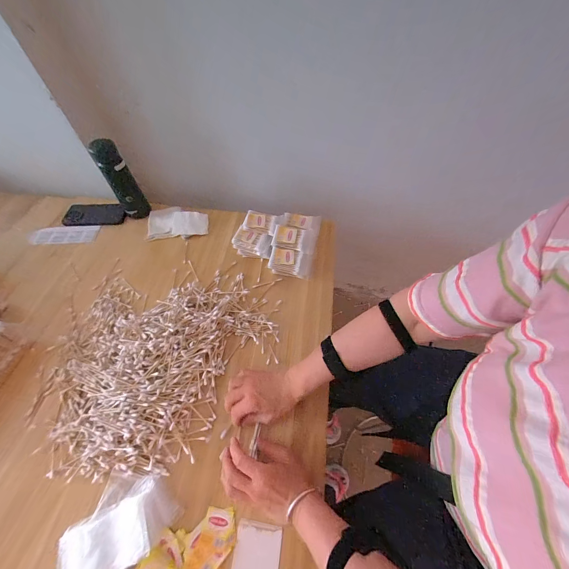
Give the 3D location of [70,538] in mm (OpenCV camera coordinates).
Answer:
(-281, 334, 343)

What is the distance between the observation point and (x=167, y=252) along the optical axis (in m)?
0.619

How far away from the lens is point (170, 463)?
0.397 meters

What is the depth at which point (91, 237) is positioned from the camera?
2.089ft

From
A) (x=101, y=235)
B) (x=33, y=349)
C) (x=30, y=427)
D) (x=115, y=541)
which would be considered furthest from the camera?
(x=101, y=235)

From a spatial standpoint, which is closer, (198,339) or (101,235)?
(198,339)

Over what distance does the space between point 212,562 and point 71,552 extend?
180 mm

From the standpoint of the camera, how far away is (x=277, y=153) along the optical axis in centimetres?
59.2

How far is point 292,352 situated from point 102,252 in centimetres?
49.9

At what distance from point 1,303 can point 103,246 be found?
0.214 meters

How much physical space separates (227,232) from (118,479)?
498 mm

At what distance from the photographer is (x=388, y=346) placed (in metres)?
0.357

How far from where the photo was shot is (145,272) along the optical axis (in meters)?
0.597

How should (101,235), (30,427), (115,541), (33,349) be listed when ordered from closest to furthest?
(115,541), (30,427), (33,349), (101,235)

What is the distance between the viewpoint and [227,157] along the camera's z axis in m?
0.663

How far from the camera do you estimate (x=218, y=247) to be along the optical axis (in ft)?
2.089

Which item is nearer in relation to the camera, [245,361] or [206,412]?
[206,412]

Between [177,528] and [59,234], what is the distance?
2.167 feet

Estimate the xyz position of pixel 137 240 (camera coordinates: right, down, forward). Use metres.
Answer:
(-0.351, -0.106, 0.626)

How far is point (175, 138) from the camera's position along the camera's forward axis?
655mm

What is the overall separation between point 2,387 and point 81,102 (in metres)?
0.598

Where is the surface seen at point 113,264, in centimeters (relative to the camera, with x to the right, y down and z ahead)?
(-39.2, -4.7, 59.9)
